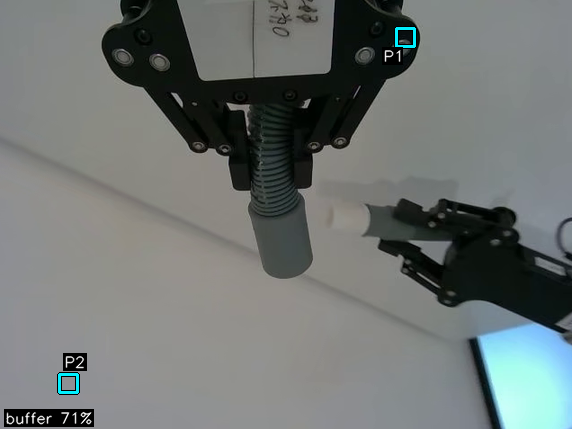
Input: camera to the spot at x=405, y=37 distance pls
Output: ~99 millimetres
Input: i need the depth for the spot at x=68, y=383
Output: ~268 millimetres
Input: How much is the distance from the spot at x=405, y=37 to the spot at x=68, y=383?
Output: ~318 millimetres
